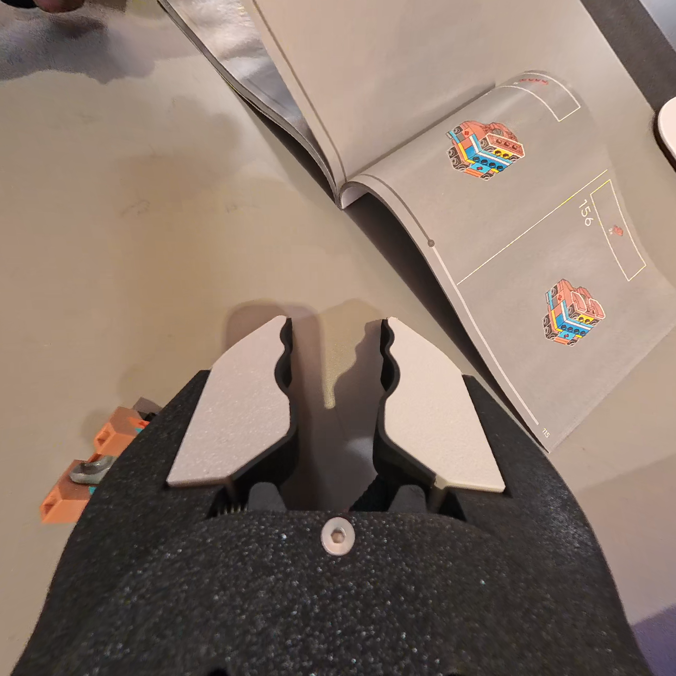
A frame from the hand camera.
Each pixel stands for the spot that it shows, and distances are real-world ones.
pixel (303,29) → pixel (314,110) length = 1.2 inches
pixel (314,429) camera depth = 5.4 inches
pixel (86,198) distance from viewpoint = 6.1 inches
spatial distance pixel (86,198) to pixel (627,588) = 13.2 inches
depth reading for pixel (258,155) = 6.6 inches
